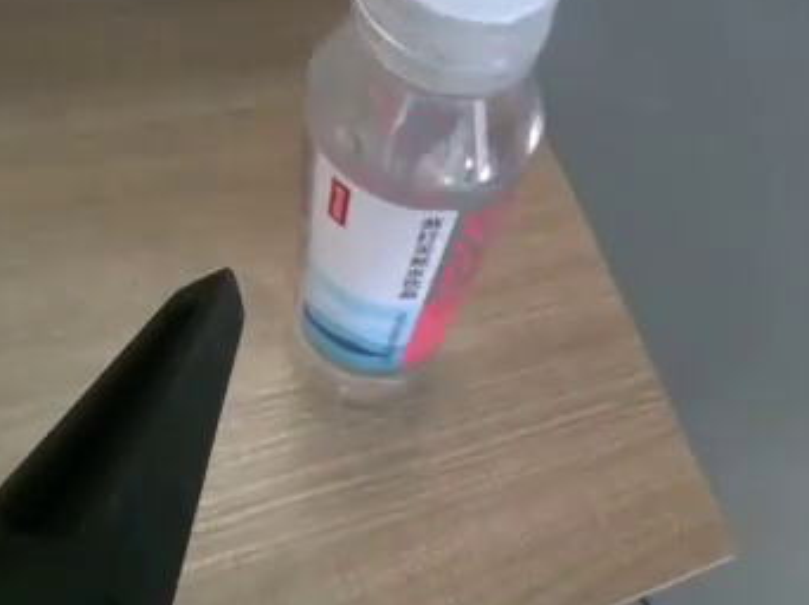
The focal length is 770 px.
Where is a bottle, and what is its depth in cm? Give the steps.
Location: (426, 121)
Edges: (311, 139), (524, 163)
Apparent size = sqrt((524 - 311)^2 + (163 - 139)^2) = 214 px
True size: about 5.0 cm
Distance from the camera = focal length * true size / apparent size = 770 * 5.0 / 214 = 18.0 cm
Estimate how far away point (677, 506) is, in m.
0.323
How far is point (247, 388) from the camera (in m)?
0.291
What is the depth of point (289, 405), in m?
0.294
